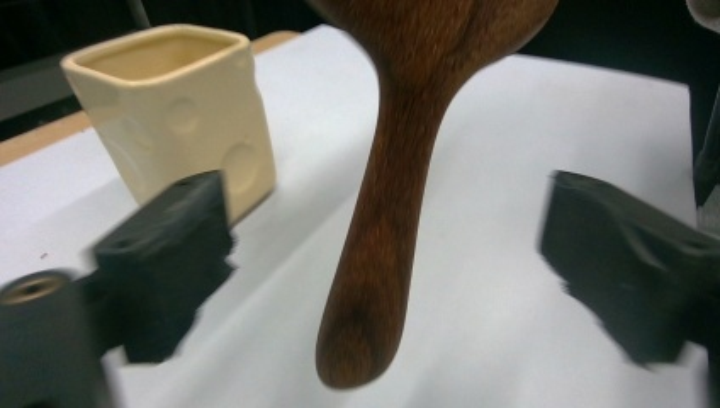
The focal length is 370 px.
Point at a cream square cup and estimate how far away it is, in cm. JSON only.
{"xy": [163, 85], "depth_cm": 17.7}
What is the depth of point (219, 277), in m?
0.087
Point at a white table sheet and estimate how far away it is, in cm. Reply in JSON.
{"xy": [506, 347], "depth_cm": 18.7}
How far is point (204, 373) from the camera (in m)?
0.181
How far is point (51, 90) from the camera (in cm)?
138.2
